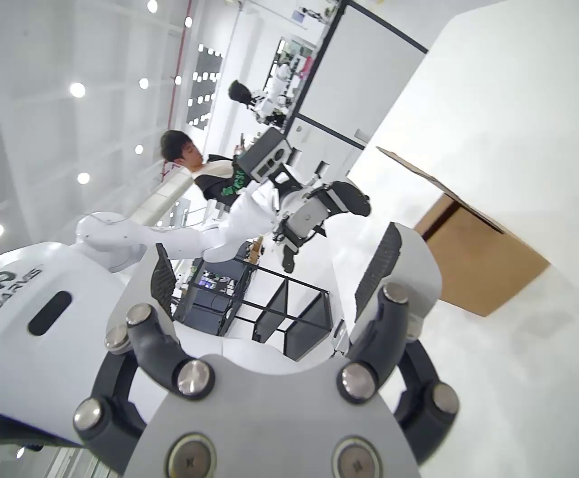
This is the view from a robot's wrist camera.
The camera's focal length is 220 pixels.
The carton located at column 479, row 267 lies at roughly 6.9 inches from the camera.
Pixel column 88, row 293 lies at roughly 13.0 inches from the camera.
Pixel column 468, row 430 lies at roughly 7.0 inches from the camera.
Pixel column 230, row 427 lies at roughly 1.9 inches from the camera.
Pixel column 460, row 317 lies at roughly 9.1 inches from the camera.
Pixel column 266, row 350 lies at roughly 17.3 inches from the camera.
